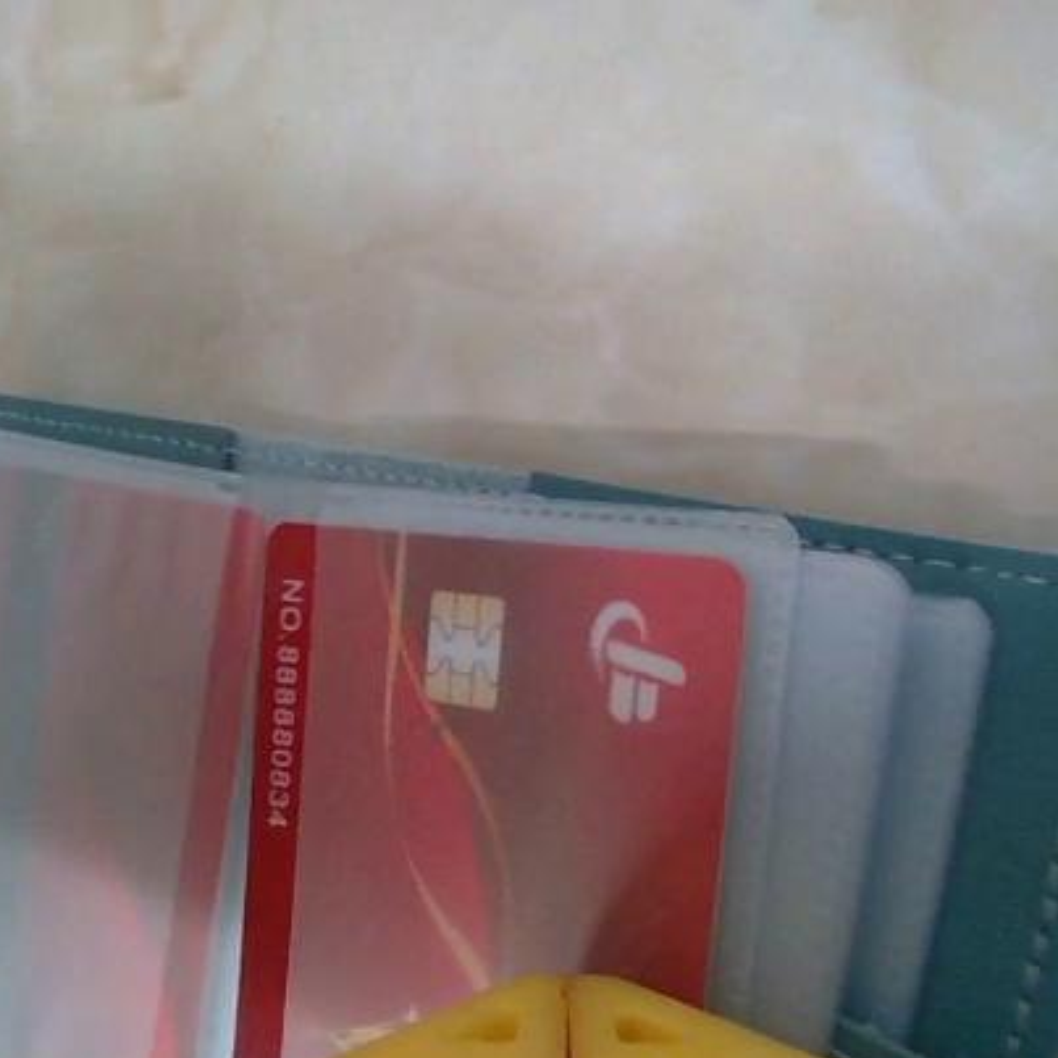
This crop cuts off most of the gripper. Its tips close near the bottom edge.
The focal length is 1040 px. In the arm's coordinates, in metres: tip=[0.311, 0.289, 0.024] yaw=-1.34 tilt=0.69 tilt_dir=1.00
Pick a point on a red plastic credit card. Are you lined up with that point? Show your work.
Red plastic credit card: pixel (502, 762)
Where the gripper would land if lowered straight down: (635, 987)
Offset right in the picture ≈ -0.007 m
Offset up in the picture ≈ 0.024 m
Picture right, in the arm's axes = (cos(yaw), sin(yaw)) = (cos(-1.34), sin(-1.34)) = (0.229, -0.973)
Picture up, in the arm's axes = (-sin(yaw), cos(yaw)) = (0.973, 0.229)
Move = offset right × picture right + offset up × picture up = -0.007 × (0.229, -0.973) + 0.024 × (0.973, 0.229) = (0.022, 0.012) m
New position = tip + move = (0.311, 0.289) + (0.022, 0.012) = (0.333, 0.301) m
Distance to move = √(0.022² + 0.012²) = 0.025 m
Lined up (within 0.02 m)? 0.025 ≥ 0.02, so no
